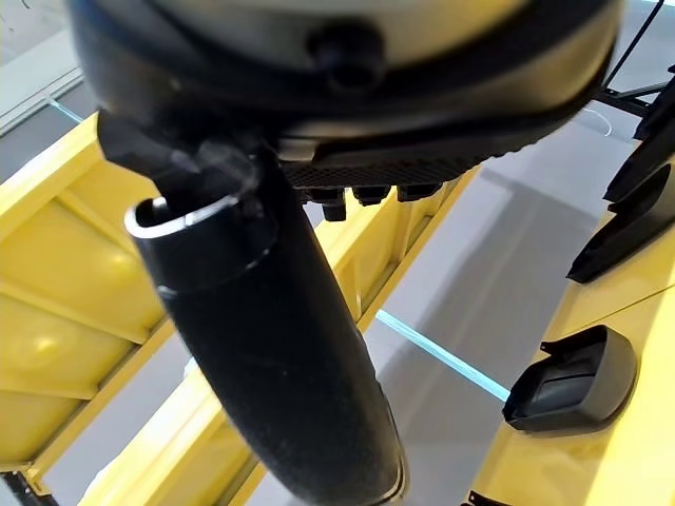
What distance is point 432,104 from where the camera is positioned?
1.89 inches

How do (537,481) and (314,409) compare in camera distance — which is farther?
(537,481)

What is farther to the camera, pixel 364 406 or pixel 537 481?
pixel 537 481

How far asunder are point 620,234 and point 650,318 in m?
0.21

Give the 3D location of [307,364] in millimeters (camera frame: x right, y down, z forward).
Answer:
(-6, 20, 63)

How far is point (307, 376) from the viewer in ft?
0.21

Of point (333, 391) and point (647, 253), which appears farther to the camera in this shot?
point (647, 253)

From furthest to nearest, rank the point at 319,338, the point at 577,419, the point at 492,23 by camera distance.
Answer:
the point at 577,419
the point at 319,338
the point at 492,23

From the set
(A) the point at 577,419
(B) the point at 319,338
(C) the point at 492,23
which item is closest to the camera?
(C) the point at 492,23

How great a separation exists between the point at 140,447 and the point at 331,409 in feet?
1.02

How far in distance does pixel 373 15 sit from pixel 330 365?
2.31 inches

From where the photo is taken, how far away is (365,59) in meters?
0.04

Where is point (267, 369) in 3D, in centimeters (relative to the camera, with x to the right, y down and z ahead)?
(-1.3, 2.1, 6.1)

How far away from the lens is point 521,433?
537 mm

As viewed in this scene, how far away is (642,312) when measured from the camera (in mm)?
412

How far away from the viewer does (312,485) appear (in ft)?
0.26

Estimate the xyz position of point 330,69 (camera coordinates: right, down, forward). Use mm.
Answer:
(-1, -26, 43)

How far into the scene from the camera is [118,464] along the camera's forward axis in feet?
0.93

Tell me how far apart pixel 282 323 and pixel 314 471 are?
41 mm

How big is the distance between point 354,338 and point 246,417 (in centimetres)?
2.8

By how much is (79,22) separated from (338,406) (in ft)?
0.25

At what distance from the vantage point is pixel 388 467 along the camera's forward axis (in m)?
0.08

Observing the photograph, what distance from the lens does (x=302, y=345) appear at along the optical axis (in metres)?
0.06
